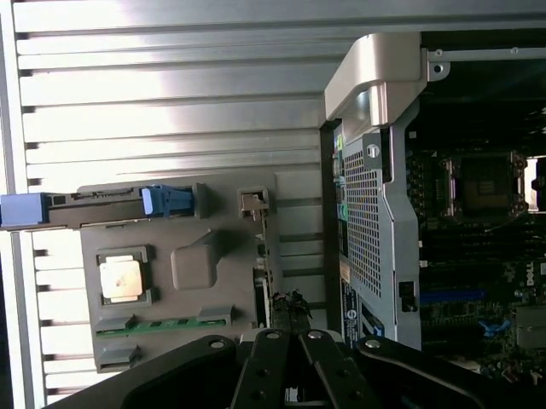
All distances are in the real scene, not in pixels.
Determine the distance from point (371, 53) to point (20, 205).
24.5 centimetres
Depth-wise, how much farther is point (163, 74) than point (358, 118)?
10.5 centimetres
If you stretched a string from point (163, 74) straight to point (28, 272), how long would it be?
26.9 centimetres
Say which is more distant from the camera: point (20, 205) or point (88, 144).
point (88, 144)
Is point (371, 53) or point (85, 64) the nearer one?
point (371, 53)
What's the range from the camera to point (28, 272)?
37.4 centimetres
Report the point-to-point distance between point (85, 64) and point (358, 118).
30.7 centimetres
